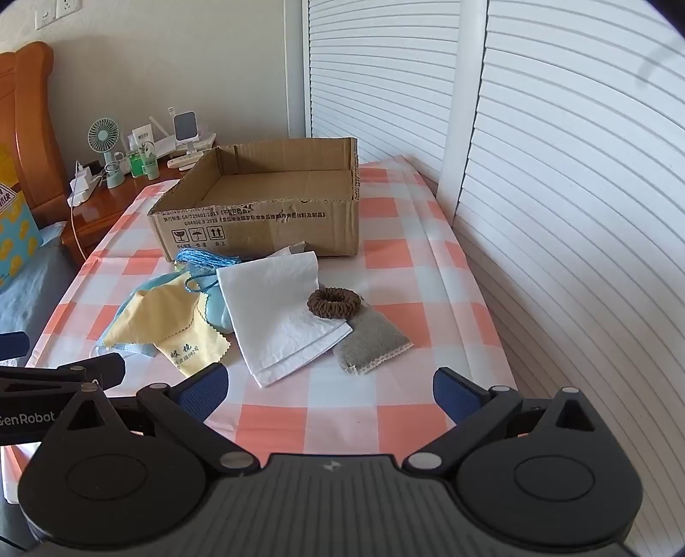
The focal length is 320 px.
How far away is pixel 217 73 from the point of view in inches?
32.03

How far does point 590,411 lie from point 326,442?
19.1 cm

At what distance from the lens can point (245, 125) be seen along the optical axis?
98.2 centimetres

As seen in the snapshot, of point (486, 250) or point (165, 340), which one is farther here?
point (486, 250)

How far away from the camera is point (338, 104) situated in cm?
79.0

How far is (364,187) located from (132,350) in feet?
1.362

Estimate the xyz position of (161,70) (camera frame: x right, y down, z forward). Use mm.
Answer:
(-548, -712, 719)

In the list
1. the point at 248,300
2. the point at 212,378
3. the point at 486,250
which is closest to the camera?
the point at 212,378

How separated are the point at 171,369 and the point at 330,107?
0.855 metres

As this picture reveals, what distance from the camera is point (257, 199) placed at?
1.519 ft

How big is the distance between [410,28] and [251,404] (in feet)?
2.095

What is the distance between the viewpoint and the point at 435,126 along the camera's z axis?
491 millimetres

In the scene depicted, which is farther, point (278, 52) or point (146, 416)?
point (278, 52)

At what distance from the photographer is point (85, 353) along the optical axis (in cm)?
27.9

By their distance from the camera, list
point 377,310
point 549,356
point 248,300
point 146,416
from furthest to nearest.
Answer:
point 549,356, point 377,310, point 248,300, point 146,416

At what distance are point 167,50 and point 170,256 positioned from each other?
2.764 ft

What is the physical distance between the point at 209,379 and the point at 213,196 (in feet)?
1.427

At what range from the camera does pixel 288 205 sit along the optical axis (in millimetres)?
323

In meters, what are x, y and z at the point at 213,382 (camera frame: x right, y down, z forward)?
(-0.049, 0.036, 0.120)

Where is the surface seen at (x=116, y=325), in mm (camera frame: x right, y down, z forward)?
(-209, 30, 255)

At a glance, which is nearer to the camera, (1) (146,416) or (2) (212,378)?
(1) (146,416)

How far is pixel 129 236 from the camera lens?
43.3 cm

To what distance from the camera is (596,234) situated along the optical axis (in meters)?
0.256
